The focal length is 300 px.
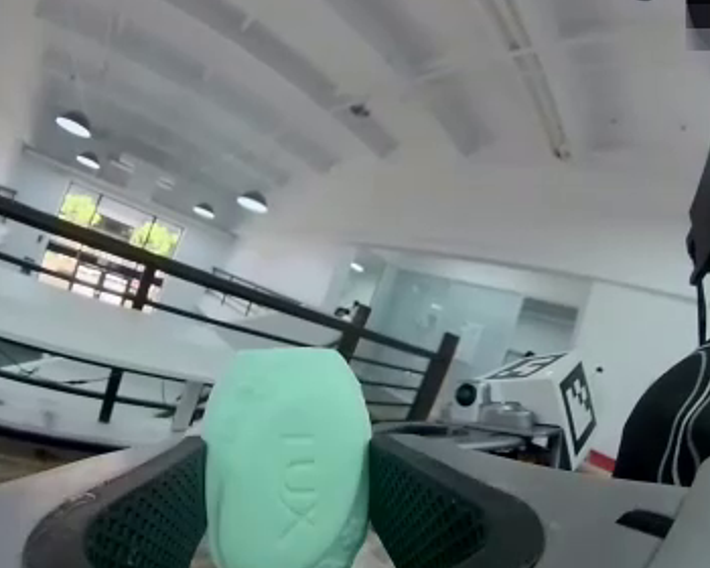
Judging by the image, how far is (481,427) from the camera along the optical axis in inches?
8.32

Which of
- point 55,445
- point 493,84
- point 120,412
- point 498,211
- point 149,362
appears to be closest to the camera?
point 149,362

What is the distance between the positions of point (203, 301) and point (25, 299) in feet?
25.810

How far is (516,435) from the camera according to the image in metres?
0.191

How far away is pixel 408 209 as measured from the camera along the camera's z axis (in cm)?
425.0

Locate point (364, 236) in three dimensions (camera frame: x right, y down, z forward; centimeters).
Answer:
(14.7, -71.8, 467.1)

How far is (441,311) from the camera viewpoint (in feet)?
17.952

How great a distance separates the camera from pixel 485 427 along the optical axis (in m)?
0.209

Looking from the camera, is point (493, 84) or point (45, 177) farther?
point (45, 177)

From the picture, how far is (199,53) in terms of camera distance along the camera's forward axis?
3.190 m

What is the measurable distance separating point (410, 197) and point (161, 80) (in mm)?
4177

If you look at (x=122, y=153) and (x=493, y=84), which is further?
(x=122, y=153)

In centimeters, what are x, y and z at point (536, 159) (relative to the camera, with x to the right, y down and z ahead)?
(208.2, -137.4, 325.3)

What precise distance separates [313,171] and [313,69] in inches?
93.49

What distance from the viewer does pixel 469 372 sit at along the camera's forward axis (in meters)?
4.819

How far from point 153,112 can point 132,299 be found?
5222mm

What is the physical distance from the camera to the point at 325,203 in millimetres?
5485

